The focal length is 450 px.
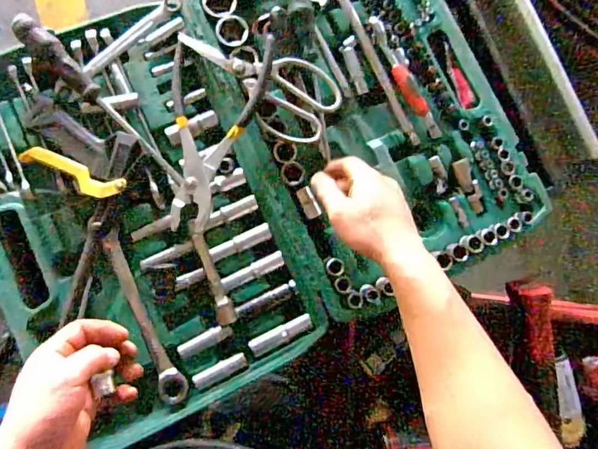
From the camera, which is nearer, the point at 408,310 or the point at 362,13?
the point at 408,310

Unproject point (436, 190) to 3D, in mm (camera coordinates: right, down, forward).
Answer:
(168, -45, 585)

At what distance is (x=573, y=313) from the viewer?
33.37 inches

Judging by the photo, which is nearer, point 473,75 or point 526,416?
point 526,416

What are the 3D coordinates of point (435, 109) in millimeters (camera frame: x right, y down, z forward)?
(169, -147, 581)

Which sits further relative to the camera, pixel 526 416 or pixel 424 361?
pixel 424 361

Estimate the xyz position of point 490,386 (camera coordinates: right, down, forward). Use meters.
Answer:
(0.147, 0.125, 0.384)

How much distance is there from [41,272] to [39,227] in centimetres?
5.1

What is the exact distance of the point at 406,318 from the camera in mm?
428

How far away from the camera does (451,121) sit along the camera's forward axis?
1.919ft

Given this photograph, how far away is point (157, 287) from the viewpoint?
1.654 feet

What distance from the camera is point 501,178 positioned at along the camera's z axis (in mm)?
594

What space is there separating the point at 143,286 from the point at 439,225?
36.3 cm

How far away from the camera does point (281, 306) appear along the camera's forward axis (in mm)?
534

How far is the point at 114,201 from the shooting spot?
49.0 centimetres

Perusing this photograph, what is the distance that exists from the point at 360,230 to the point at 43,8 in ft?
4.324

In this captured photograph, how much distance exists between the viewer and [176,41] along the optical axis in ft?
1.712

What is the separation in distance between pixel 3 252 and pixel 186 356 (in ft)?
0.764

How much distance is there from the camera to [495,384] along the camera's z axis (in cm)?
38.5

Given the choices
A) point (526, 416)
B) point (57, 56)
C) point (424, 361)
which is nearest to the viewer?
point (526, 416)

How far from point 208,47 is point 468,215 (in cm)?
37.9

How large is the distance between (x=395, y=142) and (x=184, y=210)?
0.277 metres

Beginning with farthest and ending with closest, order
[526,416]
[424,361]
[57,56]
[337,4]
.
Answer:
[337,4], [57,56], [424,361], [526,416]
